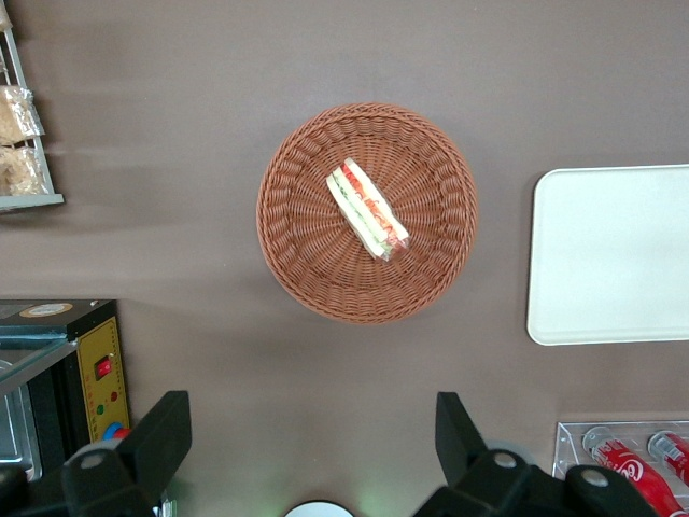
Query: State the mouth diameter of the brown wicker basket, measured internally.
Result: 27 cm
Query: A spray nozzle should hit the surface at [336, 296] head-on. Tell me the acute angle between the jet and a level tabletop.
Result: 39°
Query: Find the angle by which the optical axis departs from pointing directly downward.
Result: 11°
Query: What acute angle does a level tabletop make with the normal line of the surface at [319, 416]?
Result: 90°
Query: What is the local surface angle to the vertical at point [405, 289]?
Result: 42°
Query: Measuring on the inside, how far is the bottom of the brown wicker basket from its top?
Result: 5 cm
